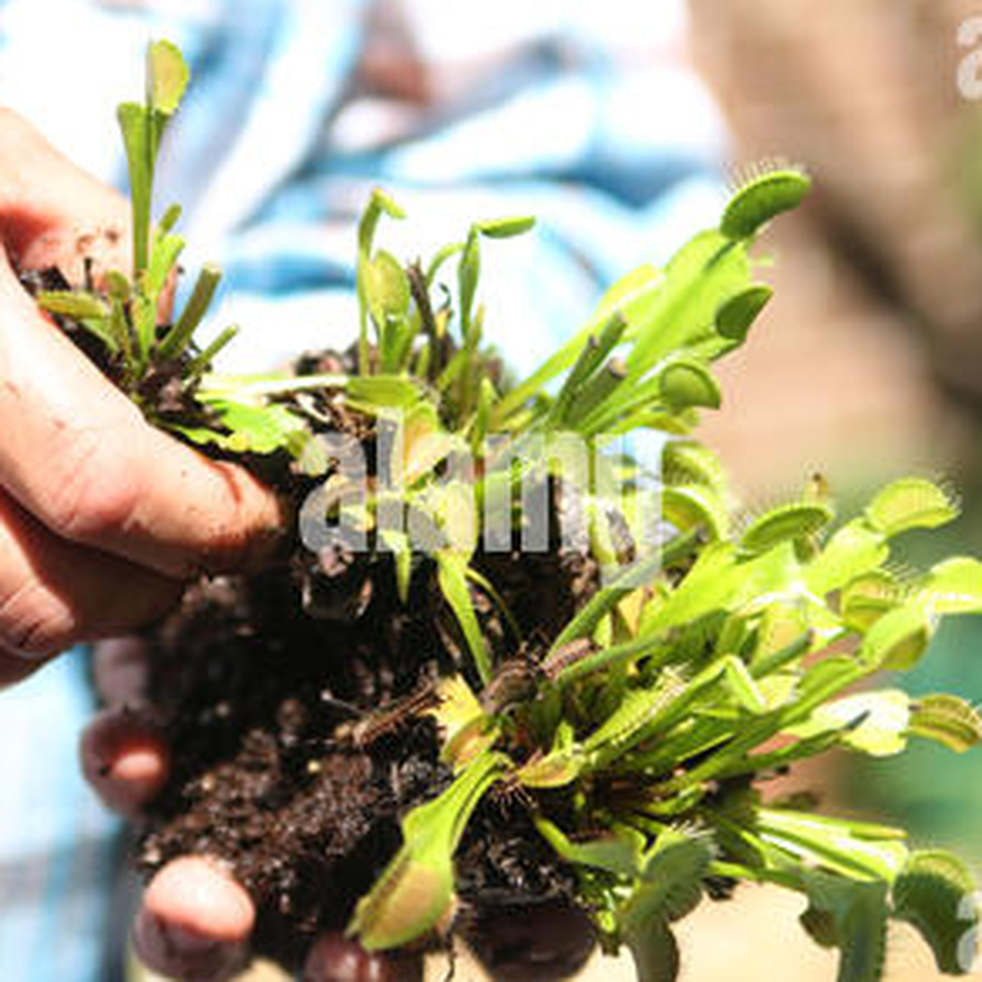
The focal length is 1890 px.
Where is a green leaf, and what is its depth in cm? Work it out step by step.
Location: (425, 862)
Edges: (374, 950), (489, 754)
Apparent span = √((489 − 374)² + (950 − 754)²) = 227 px
Real span ≈ 3.5 cm
Distance from the camera = focal length × real span / apparent span = 1890 × 3.5 / 227 = 29.1 cm
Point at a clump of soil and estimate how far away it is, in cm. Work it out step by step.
Location: (317, 704)
Edges: (304, 361), (344, 919)
Apparent span = √((344 − 304)² + (919 − 361)²) = 559 px
Real span ≈ 10.6 cm
Distance from the camera = focal length × real span / apparent span = 1890 × 10.6 / 559 = 35.8 cm
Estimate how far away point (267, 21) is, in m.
0.470
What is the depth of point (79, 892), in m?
0.446
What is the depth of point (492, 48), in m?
0.491
